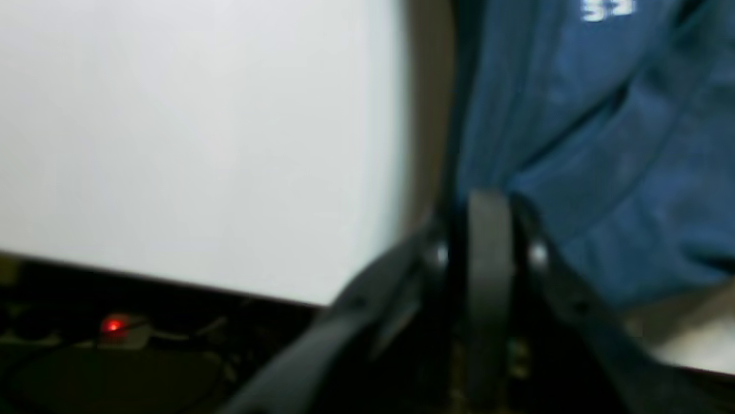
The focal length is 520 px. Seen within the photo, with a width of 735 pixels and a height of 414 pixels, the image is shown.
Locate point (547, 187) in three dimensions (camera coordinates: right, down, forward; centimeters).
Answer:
(4.8, -0.5, 13.2)

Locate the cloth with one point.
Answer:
(705, 147)

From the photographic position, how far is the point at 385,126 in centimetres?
14.3

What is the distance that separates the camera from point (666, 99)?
0.480 ft

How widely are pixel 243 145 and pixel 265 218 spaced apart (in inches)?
0.70

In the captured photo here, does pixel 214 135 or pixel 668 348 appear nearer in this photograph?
pixel 214 135

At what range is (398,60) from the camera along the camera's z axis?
0.144 m

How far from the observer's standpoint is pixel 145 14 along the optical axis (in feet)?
0.408

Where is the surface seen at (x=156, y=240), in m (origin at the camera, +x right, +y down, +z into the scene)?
(-0.045, 0.008, 0.126)

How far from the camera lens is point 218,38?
0.424ft

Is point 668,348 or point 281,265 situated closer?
point 281,265

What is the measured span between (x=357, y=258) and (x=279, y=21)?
0.198 ft

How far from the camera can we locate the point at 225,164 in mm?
130

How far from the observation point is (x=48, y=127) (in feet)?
0.390

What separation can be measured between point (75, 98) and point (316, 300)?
6.6 cm

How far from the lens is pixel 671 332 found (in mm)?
216

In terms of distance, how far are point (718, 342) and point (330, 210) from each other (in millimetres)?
216

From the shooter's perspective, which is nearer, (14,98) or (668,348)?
(14,98)
